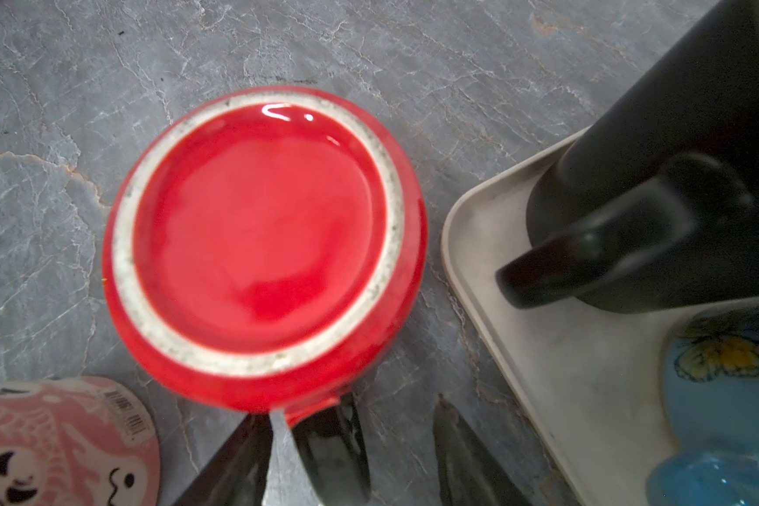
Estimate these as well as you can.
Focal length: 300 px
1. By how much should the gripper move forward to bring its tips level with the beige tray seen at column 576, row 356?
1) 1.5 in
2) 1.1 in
1)
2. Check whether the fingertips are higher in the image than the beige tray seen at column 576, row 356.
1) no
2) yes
1)
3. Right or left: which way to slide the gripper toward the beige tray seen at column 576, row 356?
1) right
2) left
1)
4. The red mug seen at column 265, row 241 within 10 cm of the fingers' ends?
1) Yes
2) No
1)
